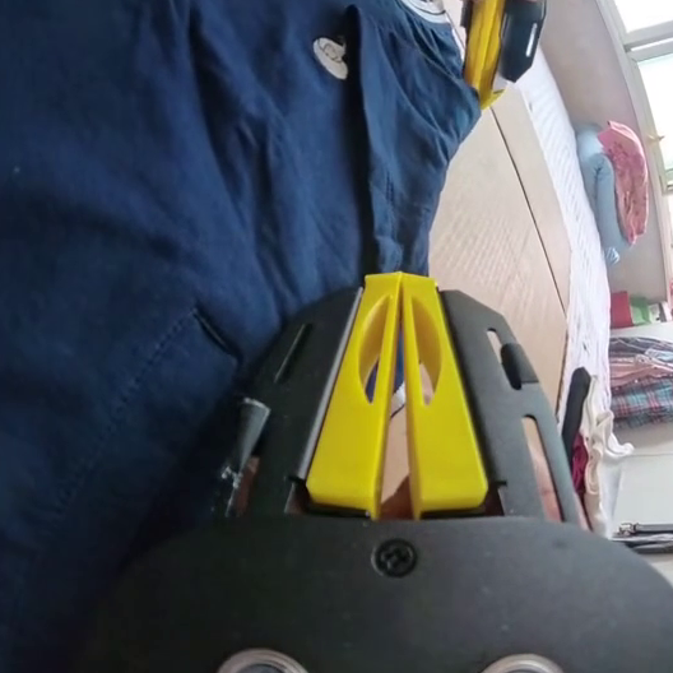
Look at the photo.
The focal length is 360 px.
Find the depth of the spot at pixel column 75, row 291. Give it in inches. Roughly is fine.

4 in

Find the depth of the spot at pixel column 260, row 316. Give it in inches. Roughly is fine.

7 in

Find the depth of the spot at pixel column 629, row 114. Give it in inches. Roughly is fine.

63 in

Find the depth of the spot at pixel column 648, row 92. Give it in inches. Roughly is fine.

61 in

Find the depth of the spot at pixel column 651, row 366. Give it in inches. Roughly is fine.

69 in

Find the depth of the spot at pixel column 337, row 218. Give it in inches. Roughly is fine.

8 in

